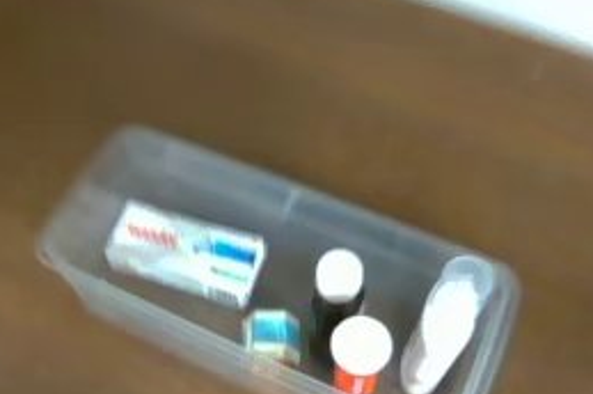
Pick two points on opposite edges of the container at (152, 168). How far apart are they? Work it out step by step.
Actual size ≈ 17.2 cm
Opposite edges: (238, 383), (314, 191)
Apparent size = √((314 - 238)² + (383 - 191)²) = 206 px
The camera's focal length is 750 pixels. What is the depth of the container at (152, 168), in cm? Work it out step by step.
Depth = focal length · actual size / apparent size = 750 · 17.2 / 206 = 62.6 cm
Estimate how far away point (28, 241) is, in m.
0.652
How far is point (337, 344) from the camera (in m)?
0.435
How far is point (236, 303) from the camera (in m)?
0.599
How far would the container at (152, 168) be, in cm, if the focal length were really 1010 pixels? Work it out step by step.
Depth = focal length · actual size / apparent size = 1010 · 17.2 / 206 = 84.3 cm
